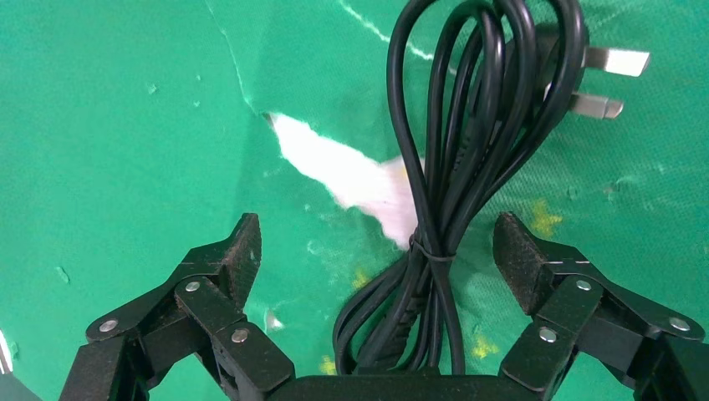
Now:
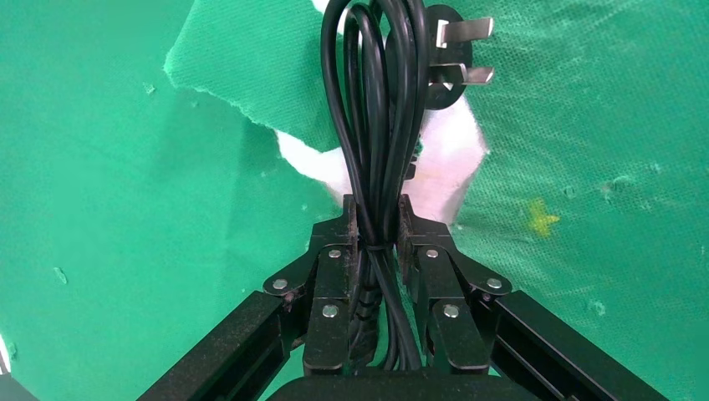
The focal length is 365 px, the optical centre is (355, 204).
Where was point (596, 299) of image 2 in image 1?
hidden
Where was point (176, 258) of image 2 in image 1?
[172, 257]
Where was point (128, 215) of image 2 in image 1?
[123, 212]
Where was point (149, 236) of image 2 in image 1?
[144, 235]
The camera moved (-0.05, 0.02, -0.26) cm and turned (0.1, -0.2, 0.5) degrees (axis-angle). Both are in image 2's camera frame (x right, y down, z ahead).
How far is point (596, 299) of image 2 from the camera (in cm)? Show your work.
Same point in image 1: hidden, so can't triangulate
Depth ≈ 16.2 cm
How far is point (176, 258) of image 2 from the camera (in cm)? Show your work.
Same point in image 1: (172, 257)
Lens distortion: small
With the camera's turn undone = (172, 257) rotated by (-0.1, 0.2, -0.5) degrees = (174, 259)
Shift in x = 174 - 176 = -2 px, too small to triangulate
Depth ≈ 24.4 cm
